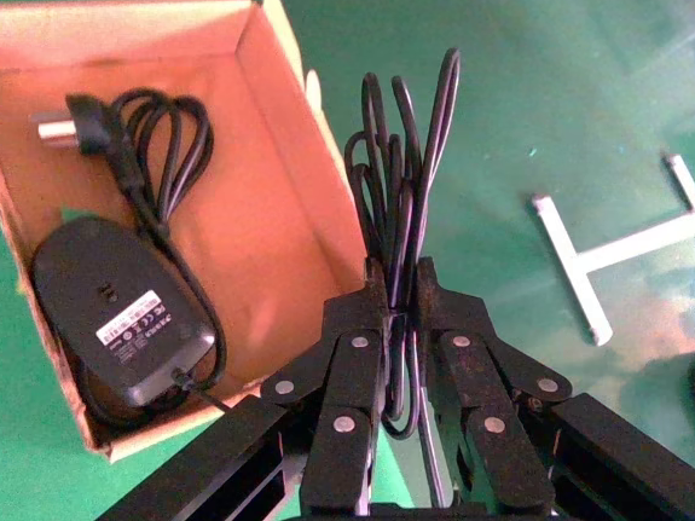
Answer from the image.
From the viewpoint, the spot at (683, 406) is farther than the spot at (678, 468) by approximately 155 centimetres.
In this photo, of the spot at (468, 36) and the spot at (247, 307), the one closer to the camera is the spot at (247, 307).
Seen from the camera, the spot at (150, 138) lies at a depth of 36 centimetres.
The spot at (655, 105) and the spot at (113, 470) differ in depth, and the closer of them is the spot at (113, 470).
